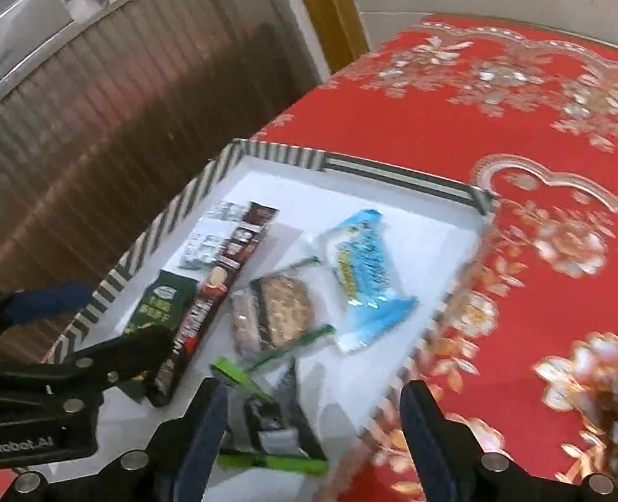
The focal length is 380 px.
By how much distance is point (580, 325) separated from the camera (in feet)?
0.550

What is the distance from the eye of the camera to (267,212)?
0.250 metres

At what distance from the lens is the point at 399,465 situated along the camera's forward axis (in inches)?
6.23

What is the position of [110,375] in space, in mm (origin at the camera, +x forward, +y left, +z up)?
(129, 78, -46)

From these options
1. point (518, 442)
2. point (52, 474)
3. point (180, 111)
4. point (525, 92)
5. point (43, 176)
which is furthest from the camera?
point (180, 111)

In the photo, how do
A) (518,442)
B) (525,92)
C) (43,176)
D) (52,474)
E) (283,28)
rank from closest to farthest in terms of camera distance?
(518,442)
(52,474)
(525,92)
(43,176)
(283,28)

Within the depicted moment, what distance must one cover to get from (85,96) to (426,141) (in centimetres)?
42.6

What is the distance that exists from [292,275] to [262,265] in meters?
0.049

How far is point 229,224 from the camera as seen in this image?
26.6 centimetres

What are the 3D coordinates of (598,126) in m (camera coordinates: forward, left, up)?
(0.252, -0.252, 0.120)

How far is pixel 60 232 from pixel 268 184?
1.118 feet

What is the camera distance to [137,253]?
0.281 m

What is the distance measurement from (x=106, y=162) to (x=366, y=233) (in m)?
0.424

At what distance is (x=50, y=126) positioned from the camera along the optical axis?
396 mm

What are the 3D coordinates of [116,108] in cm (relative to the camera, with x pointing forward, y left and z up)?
(45.7, 26.4, 20.4)

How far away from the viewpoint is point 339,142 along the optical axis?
0.335 m

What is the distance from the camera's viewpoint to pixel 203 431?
0.086m

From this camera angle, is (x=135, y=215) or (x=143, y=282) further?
(x=135, y=215)

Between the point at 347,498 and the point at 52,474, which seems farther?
the point at 52,474

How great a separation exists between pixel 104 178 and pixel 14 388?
0.451 metres

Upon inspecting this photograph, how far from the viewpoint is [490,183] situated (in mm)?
250

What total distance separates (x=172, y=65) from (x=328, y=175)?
0.371 meters

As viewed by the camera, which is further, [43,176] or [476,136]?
[43,176]
